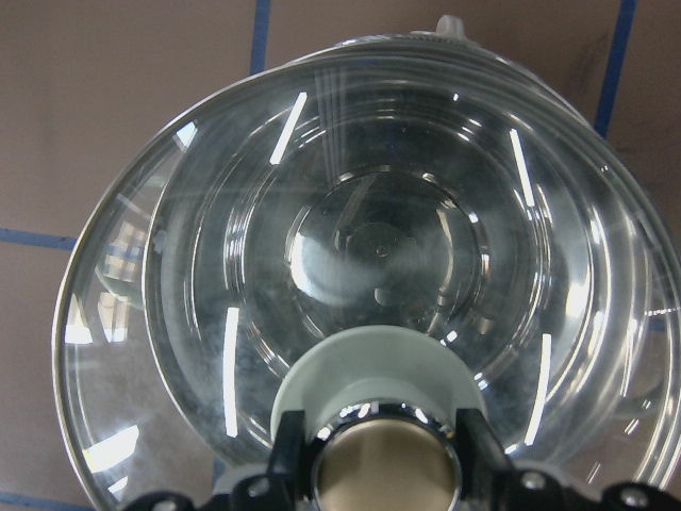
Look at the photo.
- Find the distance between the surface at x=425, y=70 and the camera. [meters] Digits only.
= 0.195
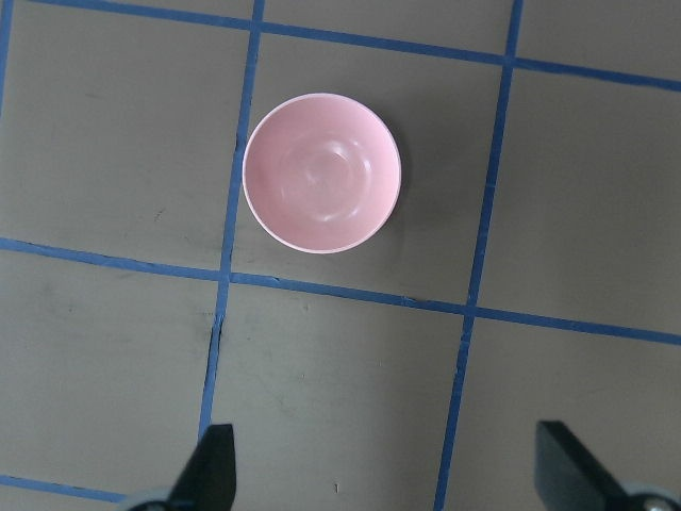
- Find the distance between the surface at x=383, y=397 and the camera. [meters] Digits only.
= 0.482
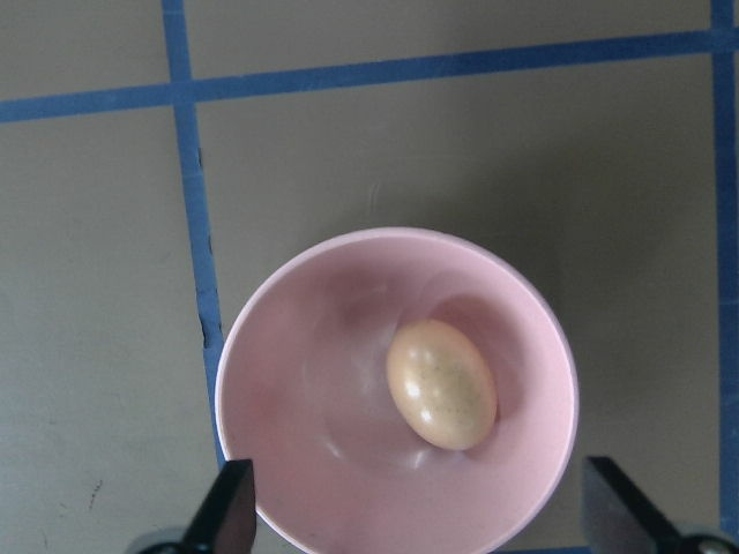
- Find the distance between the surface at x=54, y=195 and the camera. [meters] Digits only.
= 0.246
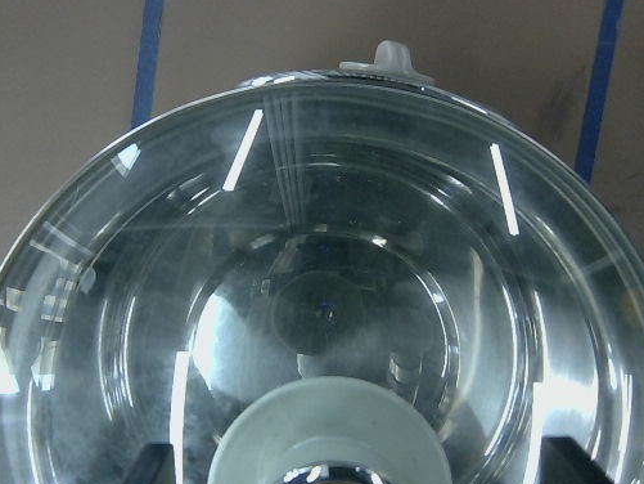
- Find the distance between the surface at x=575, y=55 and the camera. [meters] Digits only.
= 0.317
